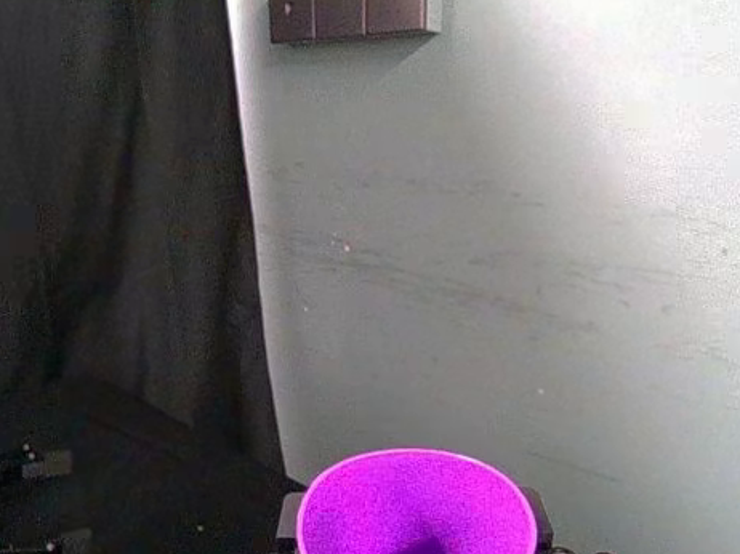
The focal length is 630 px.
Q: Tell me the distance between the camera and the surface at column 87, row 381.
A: About 906 millimetres.
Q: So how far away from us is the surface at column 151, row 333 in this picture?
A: Looks like 1005 millimetres.
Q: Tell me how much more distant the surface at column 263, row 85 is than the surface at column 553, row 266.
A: 230 millimetres farther.
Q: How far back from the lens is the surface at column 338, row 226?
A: About 948 millimetres from the camera.
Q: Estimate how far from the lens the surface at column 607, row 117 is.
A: Estimated at 679 millimetres.
